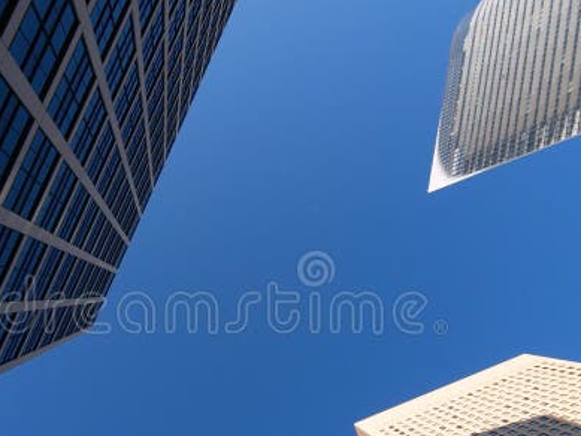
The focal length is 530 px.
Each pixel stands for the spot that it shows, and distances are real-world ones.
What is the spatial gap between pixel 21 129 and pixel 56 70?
3456 mm

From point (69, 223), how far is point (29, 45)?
67.2 feet

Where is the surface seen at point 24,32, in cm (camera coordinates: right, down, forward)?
(-1140, -776, 2239)

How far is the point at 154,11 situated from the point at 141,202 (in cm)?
3232

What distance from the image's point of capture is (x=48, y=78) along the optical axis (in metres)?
26.4

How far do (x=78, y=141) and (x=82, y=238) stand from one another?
561 inches

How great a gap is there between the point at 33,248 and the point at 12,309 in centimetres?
525

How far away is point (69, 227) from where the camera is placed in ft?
136

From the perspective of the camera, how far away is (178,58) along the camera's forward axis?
54.5 meters

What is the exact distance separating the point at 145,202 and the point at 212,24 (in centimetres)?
2381

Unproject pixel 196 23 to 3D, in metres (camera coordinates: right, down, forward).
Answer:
(-10.06, -19.36, 56.18)

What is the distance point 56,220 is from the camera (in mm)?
37114

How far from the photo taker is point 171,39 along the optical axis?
159ft

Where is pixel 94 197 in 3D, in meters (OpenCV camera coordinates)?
(-17.19, -1.60, 44.64)

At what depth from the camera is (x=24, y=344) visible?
140ft

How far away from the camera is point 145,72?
4454cm

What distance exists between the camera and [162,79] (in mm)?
51154

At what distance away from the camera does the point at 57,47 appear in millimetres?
26174
